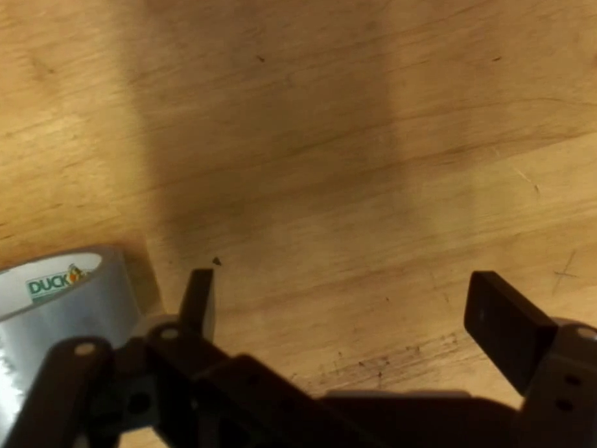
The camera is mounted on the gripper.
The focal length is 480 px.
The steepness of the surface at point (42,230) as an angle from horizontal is 0 deg.
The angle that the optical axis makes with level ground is 75 deg.
